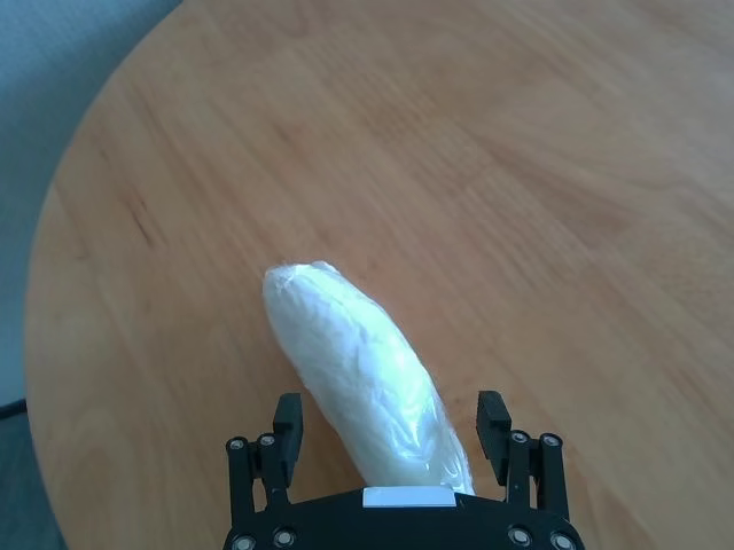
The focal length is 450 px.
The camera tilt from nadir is 25 degrees.
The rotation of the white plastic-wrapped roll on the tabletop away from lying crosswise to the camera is 56 degrees.
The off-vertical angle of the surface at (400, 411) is 73 degrees.
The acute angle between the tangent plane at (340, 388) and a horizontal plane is 36 degrees.
